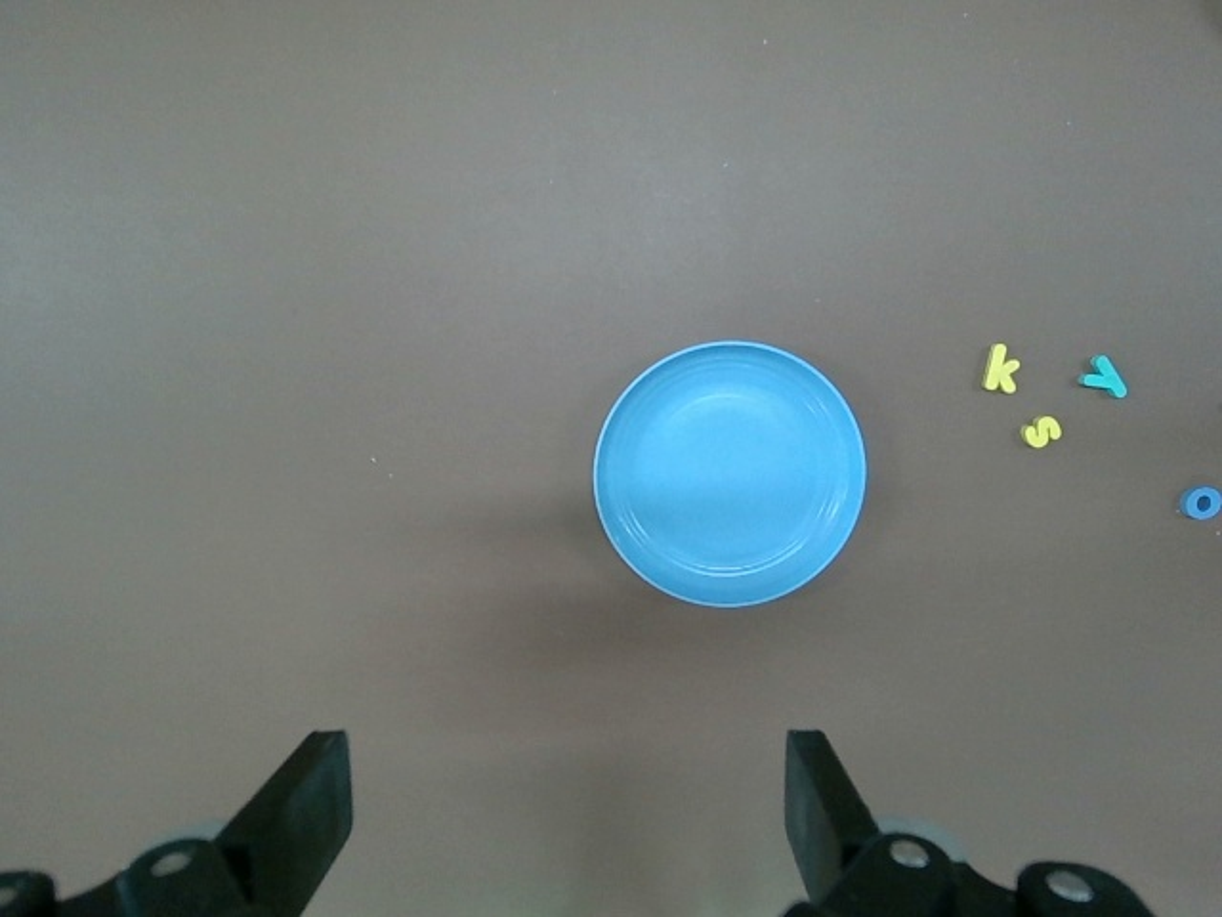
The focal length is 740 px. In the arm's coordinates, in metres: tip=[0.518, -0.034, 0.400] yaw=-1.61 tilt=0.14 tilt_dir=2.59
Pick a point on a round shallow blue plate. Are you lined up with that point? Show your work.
Round shallow blue plate: at (732, 449)
Spot straight below the gripper: (639, 439)
Error right in the picture ≈ 0.068 m
Error up in the picture ≈ -0.009 m
Picture right, in the arm's axes = (cos(yaw), sin(yaw)) = (cos(-1.61), sin(-1.61)) = (-0.039, -0.999)
Picture up, in the arm's axes = (-sin(yaw), cos(yaw)) = (0.999, -0.039)
Move = error right * picture right + error up * picture up = 0.068 * (-0.039, -0.999) + (-0.009) * (0.999, -0.039) = (-0.012, -0.068) m
Target = tip + move = (0.518, -0.034) + (-0.012, -0.068) = (0.506, -0.102) m
Distance to move = sqrt((-0.012)^2 + (-0.068)^2) = 0.069 m
Lined up (within 0.02 m)? 0.069 >= 0.02, so no
